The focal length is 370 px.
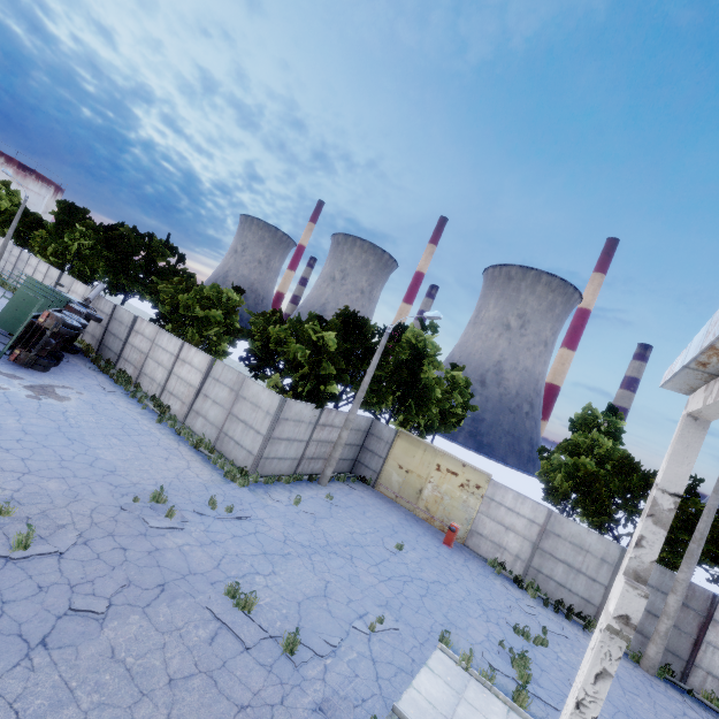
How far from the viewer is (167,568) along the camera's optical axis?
346 inches

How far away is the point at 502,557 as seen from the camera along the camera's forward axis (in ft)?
59.4

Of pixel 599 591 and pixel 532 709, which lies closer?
pixel 532 709

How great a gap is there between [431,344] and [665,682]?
1996cm

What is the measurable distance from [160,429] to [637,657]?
2190 cm

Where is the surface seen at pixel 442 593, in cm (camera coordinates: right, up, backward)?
(298, -844, -1330)

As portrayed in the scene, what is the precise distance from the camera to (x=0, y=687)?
524cm

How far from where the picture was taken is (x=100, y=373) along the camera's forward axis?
21452 mm

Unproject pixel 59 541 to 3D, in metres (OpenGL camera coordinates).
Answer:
(-6.68, -4.06, -8.18)

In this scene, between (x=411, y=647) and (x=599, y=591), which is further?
(x=599, y=591)

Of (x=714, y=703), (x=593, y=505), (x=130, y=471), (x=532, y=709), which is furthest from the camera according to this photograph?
(x=593, y=505)

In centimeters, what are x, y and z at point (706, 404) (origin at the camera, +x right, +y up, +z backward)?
(470, -62, -500)

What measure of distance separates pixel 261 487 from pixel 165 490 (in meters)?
4.27

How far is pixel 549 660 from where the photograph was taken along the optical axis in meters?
11.9

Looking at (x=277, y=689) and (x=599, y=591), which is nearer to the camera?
(x=277, y=689)

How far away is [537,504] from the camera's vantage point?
705 inches

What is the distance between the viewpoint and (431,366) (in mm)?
28061

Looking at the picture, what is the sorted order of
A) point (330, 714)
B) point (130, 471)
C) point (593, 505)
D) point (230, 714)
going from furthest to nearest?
point (593, 505), point (130, 471), point (330, 714), point (230, 714)

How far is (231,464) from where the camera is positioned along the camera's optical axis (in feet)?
54.3

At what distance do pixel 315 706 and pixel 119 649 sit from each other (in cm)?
374

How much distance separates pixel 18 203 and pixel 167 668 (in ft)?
247

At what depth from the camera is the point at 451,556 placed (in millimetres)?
17019

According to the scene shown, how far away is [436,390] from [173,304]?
18763mm
